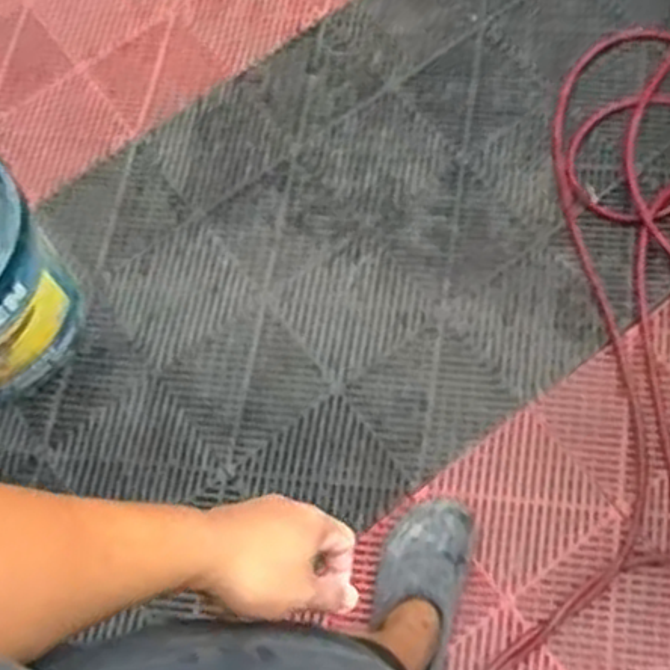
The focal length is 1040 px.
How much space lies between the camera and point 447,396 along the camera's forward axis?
5.034ft

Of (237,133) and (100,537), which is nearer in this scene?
(100,537)

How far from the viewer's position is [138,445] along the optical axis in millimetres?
1614

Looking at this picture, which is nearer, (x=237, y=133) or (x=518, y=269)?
(x=518, y=269)

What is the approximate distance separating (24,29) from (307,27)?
53.3 centimetres

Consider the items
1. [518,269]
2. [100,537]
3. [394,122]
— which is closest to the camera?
[100,537]

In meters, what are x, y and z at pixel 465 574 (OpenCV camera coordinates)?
(0.176, 0.319, 1.378)

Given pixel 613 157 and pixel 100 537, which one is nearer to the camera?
pixel 100 537

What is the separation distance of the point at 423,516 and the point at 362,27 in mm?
919

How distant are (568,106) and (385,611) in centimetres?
87.5

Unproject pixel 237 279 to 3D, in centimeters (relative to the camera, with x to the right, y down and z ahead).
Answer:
(-15.1, -8.8, 168.7)

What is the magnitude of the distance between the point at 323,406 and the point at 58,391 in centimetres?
42.8

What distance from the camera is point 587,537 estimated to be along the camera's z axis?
139.9 cm

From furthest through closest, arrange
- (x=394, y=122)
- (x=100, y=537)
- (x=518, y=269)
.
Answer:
(x=394, y=122)
(x=518, y=269)
(x=100, y=537)

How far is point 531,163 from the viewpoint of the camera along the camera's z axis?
167.0cm

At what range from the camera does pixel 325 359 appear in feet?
5.230

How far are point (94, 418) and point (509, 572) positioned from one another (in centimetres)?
67.9

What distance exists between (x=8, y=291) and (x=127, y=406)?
10.78 inches

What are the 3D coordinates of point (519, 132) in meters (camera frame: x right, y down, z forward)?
(0.309, -0.338, 1.701)

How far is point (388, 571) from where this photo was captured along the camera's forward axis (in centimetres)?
138.3

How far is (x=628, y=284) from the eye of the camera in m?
1.551

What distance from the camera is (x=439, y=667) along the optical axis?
1.337 meters

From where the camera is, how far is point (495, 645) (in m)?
1.372
